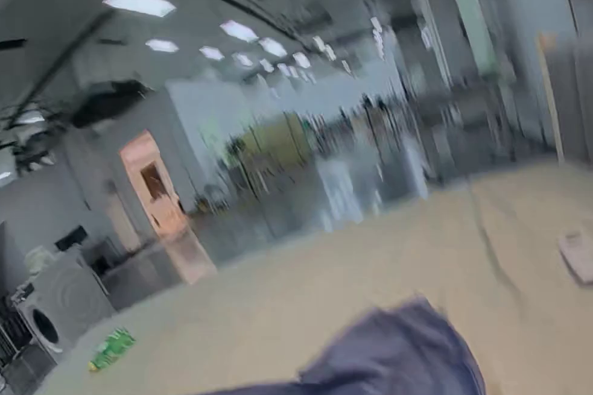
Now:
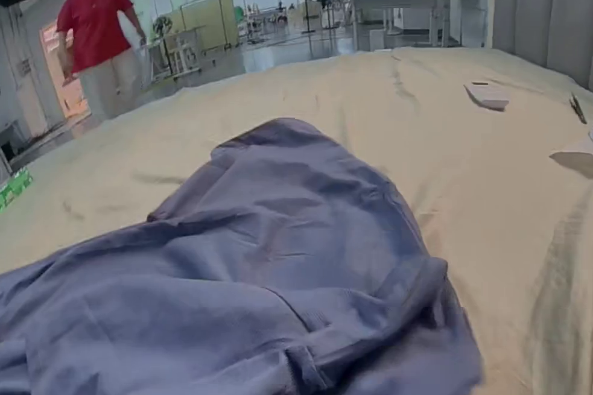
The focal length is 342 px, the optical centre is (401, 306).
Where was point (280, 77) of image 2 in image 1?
[368, 236]
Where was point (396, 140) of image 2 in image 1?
[508, 365]
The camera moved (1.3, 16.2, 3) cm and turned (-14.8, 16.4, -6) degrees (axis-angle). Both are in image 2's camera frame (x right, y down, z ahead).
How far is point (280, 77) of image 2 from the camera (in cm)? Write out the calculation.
In image 1: (368, 236)
Lens distortion: too large to triangulate
Depth ≈ 64.8 cm
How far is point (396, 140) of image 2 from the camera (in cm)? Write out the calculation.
In image 1: (508, 365)
Lens distortion: too large to triangulate
Depth ≈ 36.0 cm
